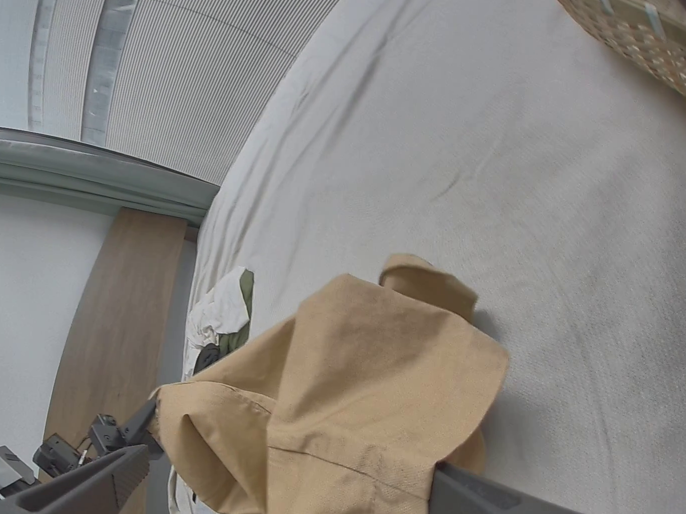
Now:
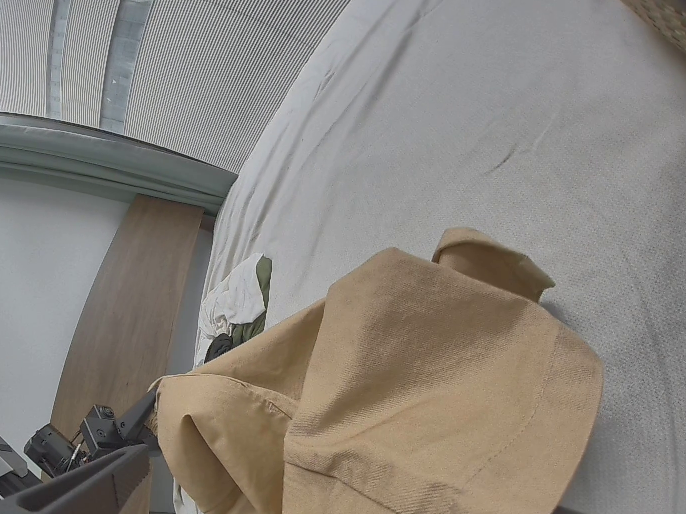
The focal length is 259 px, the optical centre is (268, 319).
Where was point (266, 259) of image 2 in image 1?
[248, 272]
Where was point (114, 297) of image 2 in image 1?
[102, 309]
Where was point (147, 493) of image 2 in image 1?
[143, 502]
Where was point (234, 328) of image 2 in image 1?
[221, 338]
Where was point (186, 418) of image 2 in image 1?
[185, 417]
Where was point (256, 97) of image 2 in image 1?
[237, 111]
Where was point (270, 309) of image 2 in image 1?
[253, 319]
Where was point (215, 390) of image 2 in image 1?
[208, 394]
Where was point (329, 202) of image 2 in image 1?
[303, 220]
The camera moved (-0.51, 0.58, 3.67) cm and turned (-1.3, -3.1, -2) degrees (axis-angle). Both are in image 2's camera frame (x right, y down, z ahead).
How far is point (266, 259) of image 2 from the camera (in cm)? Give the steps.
In image 1: (248, 272)
Lens distortion: small
With the camera's turn undone = (248, 272) rotated by (1.3, 3.1, 2) degrees = (264, 266)
Shift in y = 266 - 259 = 7 px, too small to triangulate
Depth: about 50.8 cm
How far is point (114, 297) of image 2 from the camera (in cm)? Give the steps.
In image 1: (102, 309)
Lens distortion: too large to triangulate
Depth: about 98.9 cm
